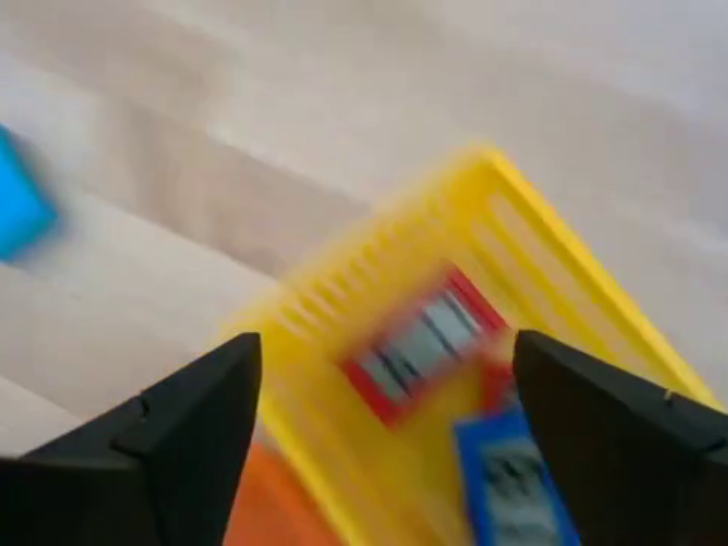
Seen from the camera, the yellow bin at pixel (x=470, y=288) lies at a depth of 20 cm.
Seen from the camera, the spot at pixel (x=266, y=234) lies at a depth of 22 cm.
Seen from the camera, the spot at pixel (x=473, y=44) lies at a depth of 23 cm.
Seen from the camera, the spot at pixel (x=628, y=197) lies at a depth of 22 cm.
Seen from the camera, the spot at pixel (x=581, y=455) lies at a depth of 8 cm.
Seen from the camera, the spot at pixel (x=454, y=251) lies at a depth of 21 cm.
